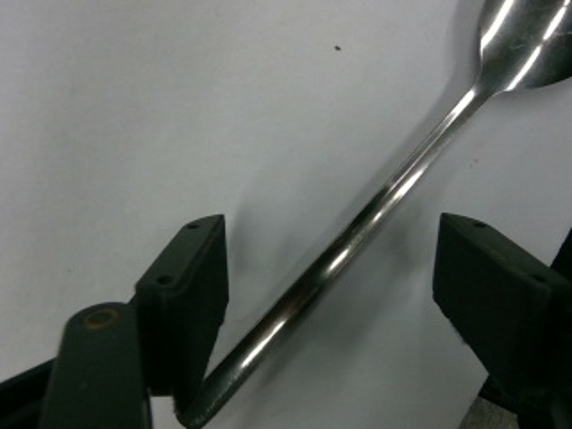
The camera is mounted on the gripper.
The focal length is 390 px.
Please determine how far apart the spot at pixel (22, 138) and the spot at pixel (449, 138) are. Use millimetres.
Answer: 120 millimetres or so.
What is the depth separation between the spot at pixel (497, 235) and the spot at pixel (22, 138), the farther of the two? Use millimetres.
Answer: Looks like 30 millimetres.
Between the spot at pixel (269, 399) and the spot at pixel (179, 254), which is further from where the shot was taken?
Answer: The spot at pixel (269, 399), I'd say.
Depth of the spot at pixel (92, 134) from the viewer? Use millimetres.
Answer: I'd say 110 millimetres.
